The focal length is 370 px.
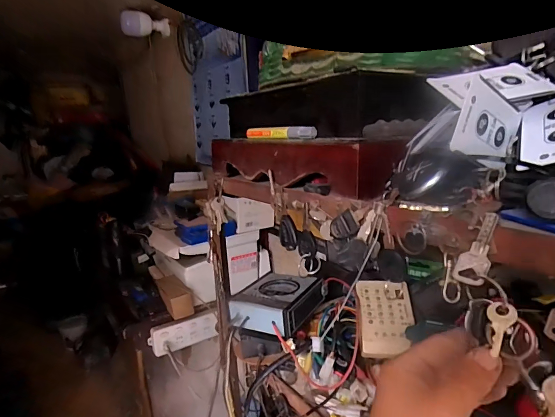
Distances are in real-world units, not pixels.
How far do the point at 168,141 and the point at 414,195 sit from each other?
1.642 m

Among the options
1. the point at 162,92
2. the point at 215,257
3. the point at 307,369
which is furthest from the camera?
the point at 162,92

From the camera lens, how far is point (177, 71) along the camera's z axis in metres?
1.626

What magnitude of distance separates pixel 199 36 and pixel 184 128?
1.597ft

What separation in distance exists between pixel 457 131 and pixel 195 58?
1.316 m

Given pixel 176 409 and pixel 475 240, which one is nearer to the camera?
pixel 475 240

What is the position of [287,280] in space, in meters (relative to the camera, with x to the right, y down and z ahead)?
(0.015, 0.123, 0.632)

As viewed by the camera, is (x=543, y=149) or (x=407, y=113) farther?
(x=407, y=113)

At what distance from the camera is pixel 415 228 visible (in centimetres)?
29.9

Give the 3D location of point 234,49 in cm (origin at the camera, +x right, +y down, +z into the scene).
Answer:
(-13.7, -49.5, 116.6)

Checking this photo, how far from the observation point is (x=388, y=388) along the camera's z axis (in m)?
0.259

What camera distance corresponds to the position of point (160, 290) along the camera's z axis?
105.3cm

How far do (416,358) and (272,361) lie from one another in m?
0.343

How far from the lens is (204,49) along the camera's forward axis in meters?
1.325

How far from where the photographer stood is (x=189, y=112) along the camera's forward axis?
5.672 feet

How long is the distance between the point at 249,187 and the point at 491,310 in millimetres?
338

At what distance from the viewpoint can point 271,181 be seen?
0.467 meters

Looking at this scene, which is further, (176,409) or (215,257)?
(176,409)

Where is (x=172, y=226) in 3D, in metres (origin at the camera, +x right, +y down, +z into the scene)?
(-0.333, 0.058, 1.155)

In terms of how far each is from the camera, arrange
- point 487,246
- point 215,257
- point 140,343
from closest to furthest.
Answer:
point 487,246, point 215,257, point 140,343

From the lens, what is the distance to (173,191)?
145.4 centimetres

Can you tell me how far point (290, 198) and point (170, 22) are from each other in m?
1.367

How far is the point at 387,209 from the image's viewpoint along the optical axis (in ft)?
1.081
